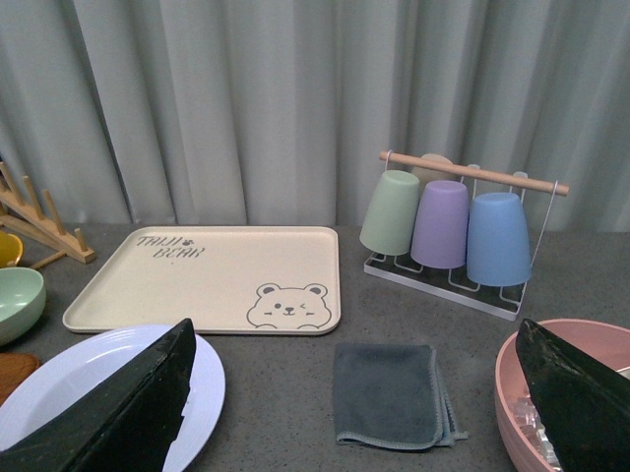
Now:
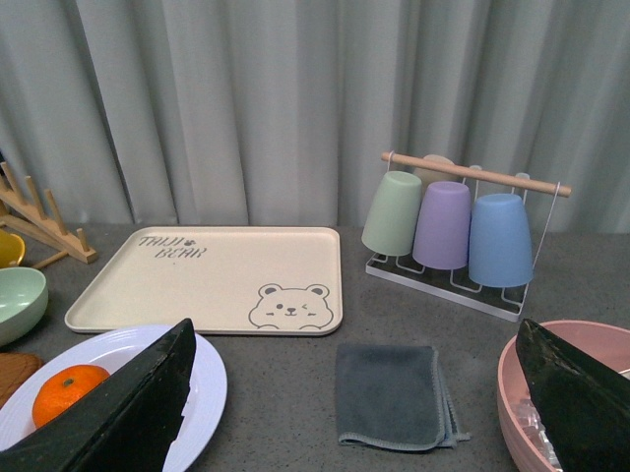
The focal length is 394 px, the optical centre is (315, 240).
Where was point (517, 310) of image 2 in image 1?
[515, 309]
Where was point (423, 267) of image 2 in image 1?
[421, 267]
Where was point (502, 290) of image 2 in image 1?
[500, 289]
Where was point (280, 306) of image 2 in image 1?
[278, 305]
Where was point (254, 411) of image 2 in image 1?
[252, 411]
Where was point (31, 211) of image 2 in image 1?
[29, 212]
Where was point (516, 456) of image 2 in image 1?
[513, 455]
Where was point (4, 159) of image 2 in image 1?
[2, 160]
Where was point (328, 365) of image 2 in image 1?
[326, 364]
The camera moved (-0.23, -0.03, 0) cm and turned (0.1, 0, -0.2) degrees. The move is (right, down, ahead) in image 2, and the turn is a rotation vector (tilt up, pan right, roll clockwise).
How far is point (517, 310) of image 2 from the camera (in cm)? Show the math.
Same point in image 1: (515, 309)
Lens distortion: small
With the camera's turn undone = (515, 309) rotated by (-0.1, 0, 0.2) degrees = (515, 310)
Shift in x = 515 − 517 = -2 px, too small to triangulate
Depth by eye ≈ 54.6 cm
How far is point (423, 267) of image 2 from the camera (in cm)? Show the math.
Same point in image 1: (421, 267)
Lens distortion: small
With the camera's turn undone = (421, 267) rotated by (-0.1, 0, 0.2) degrees = (421, 268)
Shift in x = 421 − 423 = -2 px, too small to triangulate
Depth by eye ≈ 61.9 cm
